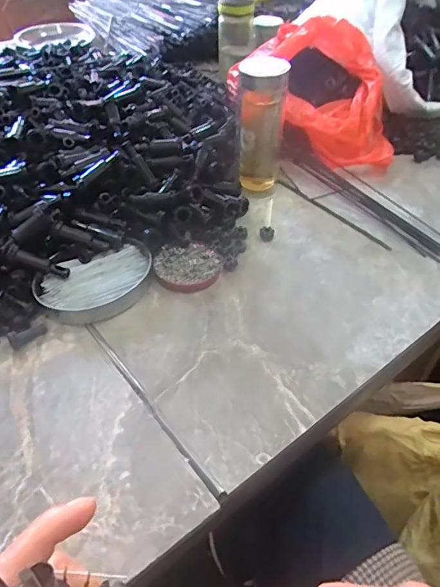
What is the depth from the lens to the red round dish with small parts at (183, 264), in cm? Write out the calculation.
Edge pixels: (153, 266), (222, 266)
Real size across the view ~ 8.5 cm
Apparent size = 222 - 153 = 69 px
Focal length ~ 450 px
Depth = focal length * real size / apparent size = 450 * 8.5 / 69 = 55.4 cm
